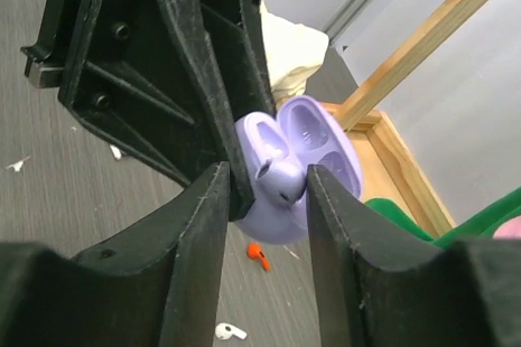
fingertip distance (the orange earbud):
0.330 meters
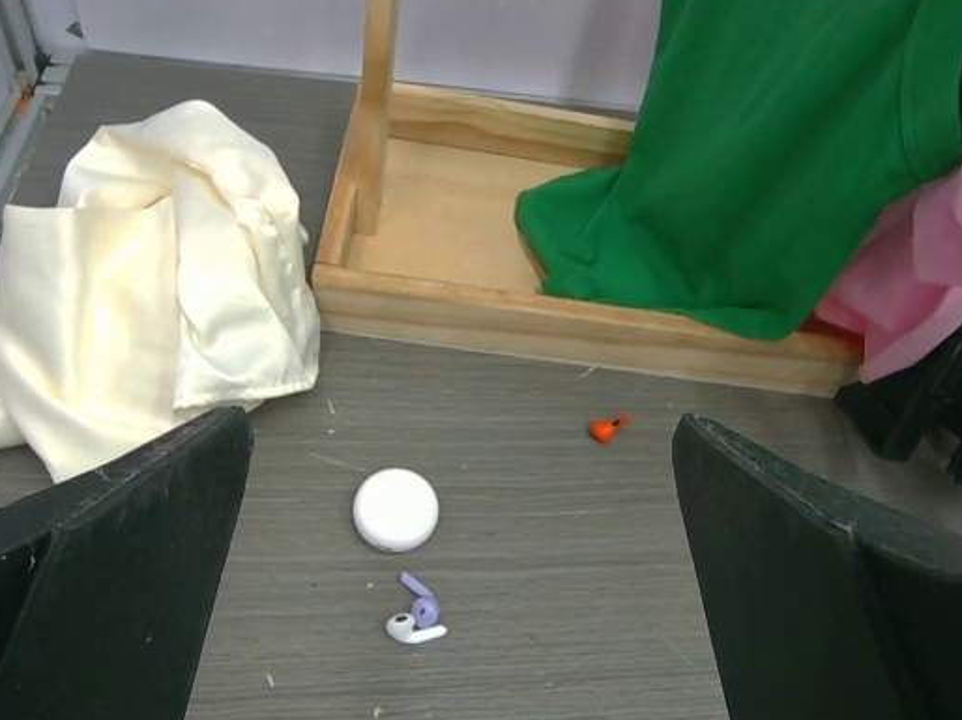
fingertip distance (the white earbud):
0.275 meters
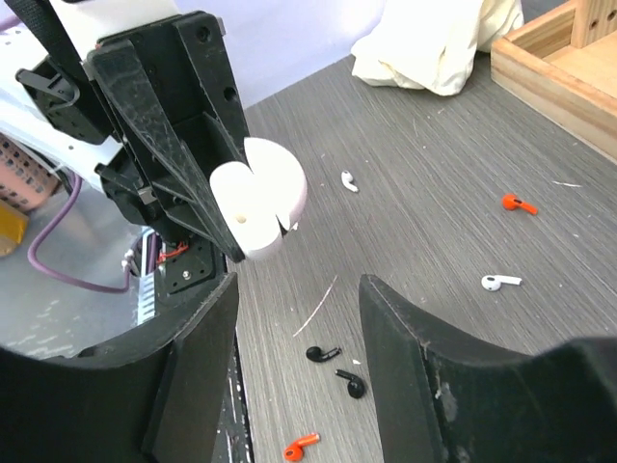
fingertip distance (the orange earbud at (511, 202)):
0.306 meters
